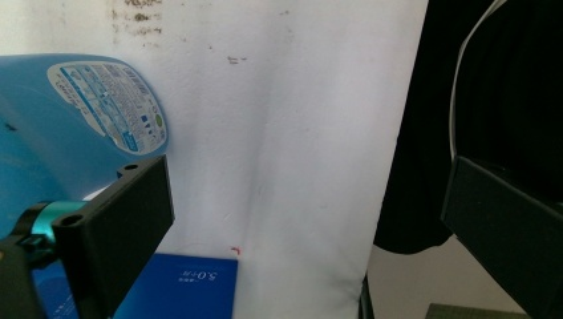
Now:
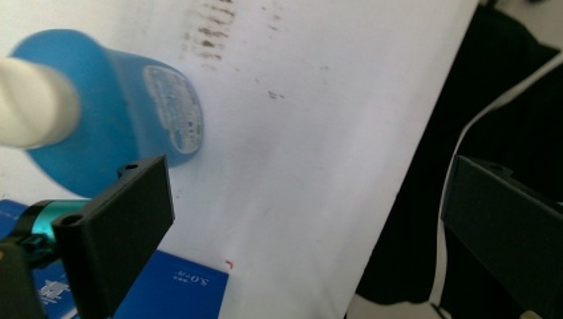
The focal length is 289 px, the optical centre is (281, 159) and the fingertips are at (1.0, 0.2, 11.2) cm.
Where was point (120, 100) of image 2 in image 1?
[3, 125]
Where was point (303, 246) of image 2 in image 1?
[308, 216]
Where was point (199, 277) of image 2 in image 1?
[206, 272]
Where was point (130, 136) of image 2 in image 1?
[35, 165]
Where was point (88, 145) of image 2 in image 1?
out of view
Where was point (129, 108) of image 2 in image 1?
[20, 132]
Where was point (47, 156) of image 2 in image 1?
out of view
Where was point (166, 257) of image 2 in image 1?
[169, 258]
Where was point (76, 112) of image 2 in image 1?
out of view
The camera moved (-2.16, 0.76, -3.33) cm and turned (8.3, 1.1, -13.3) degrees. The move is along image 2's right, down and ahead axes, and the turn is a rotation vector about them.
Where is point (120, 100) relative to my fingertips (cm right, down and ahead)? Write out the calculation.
Same point in image 1: (3, 125)
Lens distortion: small
Without the rotation = (3, 125) rotated by (-8.3, -1.1, 13.3) degrees = (9, 103)
Shift in x = 9 - 120 = -111 px
Pixels from centre = 9 - 281 = -272 px
Depth = (focal length × move right - pixels from centre × move ahead) / shift = (289 × (-2.16) - (-272) × (-3.33)) / (-111) = (-624.24 - 905.76) / (-111) = -1530 / (-111) = 13.8 cm
Right of the camera = (x - centre x) × depth / focal length = (120 - 281) × 13.8 / 289 = -7.7 cm
Down from the camera = (y - centre y) × depth / focal length = (100 - 159) × 13.8 / 289 = -2.8 cm
Offset = (right, down, depth) - fingertips = (-7.7, -2.8, 13.8) - (1.0, 0.2, 11.2) = (-8.7, -3.0, 2.6) cm
Between the fingers? no
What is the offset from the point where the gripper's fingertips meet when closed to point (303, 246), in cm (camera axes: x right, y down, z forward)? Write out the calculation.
Same point in image 1: (308, 216)
Lens distortion: small
Without the rotation = (308, 216) rotated by (-8.3, -1.1, 13.3) degrees = (284, 265)
Shift in x = 284 - 303 = -19 px
Pixels from centre = 284 - 281 = 3 px
Depth = (focal length × move right - pixels from centre × move ahead) / shift = (289 × (-2.16) - 3 × (-3.33)) / (-19) = (-624.24 - (-9.99)) / (-19) = -614.25 / (-19) = 32.3 cm
Right of the camera = (x - centre x) × depth / focal length = (303 - 281) × 32.3 / 289 = 2.5 cm
Down from the camera = (y - centre y) × depth / focal length = (246 - 159) × 32.3 / 289 = 9.7 cm
Offset = (right, down, depth) - fingertips = (2.5, 9.7, 32.3) - (1.0, 0.2, 11.2) = (1.5, 9.5, 21.1) cm
Between the fingers? no
